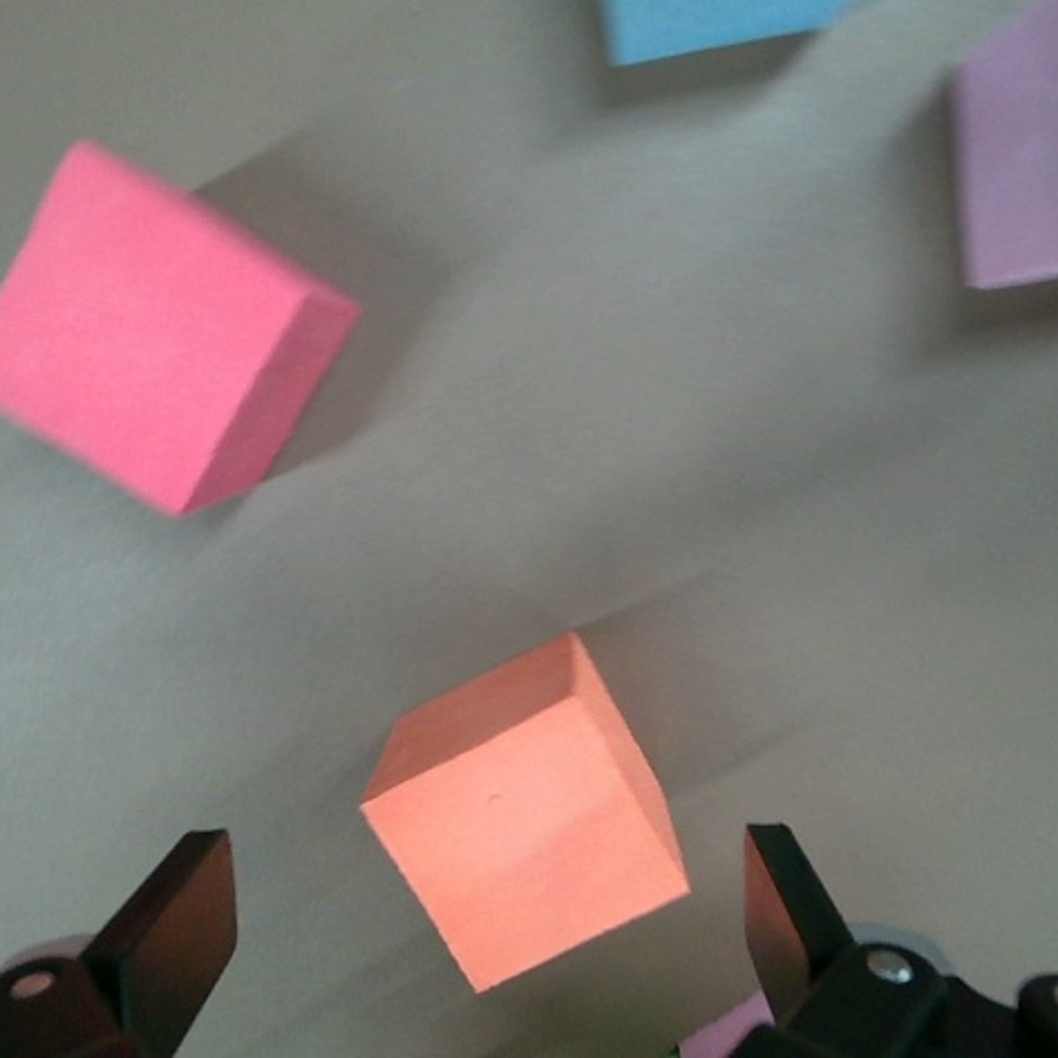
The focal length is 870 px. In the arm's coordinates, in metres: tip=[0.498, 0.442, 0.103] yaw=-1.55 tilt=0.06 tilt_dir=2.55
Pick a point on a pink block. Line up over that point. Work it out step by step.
Pink block: pixel (150, 341)
Going straight down, the gripper lands at: (505, 742)
Offset right in the picture ≈ -0.078 m
Offset up in the picture ≈ 0.096 m
Picture right, in the arm's axes = (cos(yaw), sin(yaw)) = (cos(-1.55), sin(-1.55)) = (0.021, -1.000)
Picture up, in the arm's axes = (-sin(yaw), cos(yaw)) = (1.000, 0.021)
Move = offset right · picture right + offset up · picture up = -0.078 · (0.021, -1.000) + 0.096 · (1.000, 0.021) = (0.094, 0.080) m
Goal = tip + move = (0.498, 0.442) + (0.094, 0.080) = (0.592, 0.522) m
Distance to move = √(0.094² + 0.080²) = 0.123 m
Lined up to begin with (within 0.02 m)? 0.123 ≥ 0.02, so no
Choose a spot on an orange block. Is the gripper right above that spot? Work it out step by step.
Orange block: pixel (513, 801)
Going straight down, the gripper lands at: (505, 742)
Offset right in the picture ≈ 0.001 m
Offset up in the picture ≈ -0.016 m
Picture right, in the arm's axes = (cos(yaw), sin(yaw)) = (cos(-1.55), sin(-1.55)) = (0.021, -1.000)
Picture up, in the arm's axes = (-sin(yaw), cos(yaw)) = (1.000, 0.021)
Move = offset right · picture right + offset up · picture up = 0.001 · (0.021, -1.000) + (-0.016) · (1.000, 0.021) = (-0.016, -0.001) m
Goal = tip + move = (0.498, 0.442) + (-0.016, -0.001) = (0.482, 0.441) m
Distance to move = √((-0.016)² + (-0.001)²) = 0.016 m
Lined up (within 0.02 m)? 0.016 < 0.02, so yes
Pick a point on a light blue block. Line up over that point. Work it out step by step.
Light blue block: pixel (654, 19)
Going straight down, the gripper lands at: (505, 742)
Offset right in the picture ≈ 0.038 m
Offset up in the picture ≈ 0.172 m
Picture right, in the arm's axes = (cos(yaw), sin(yaw)) = (cos(-1.55), sin(-1.55)) = (0.021, -1.000)
Picture up, in the arm's axes = (-sin(yaw), cos(yaw)) = (1.000, 0.021)
Move = offset right · picture right + offset up · picture up = 0.038 · (0.021, -1.000) + 0.172 · (1.000, 0.021) = (0.173, -0.034) m
Goal = tip + move = (0.498, 0.442) + (0.173, -0.034) = (0.671, 0.408) m
Distance to move = √(0.173² + (-0.034)²) = 0.176 m
Lined up to begin with (within 0.02 m)? 0.176 ≥ 0.02, so no
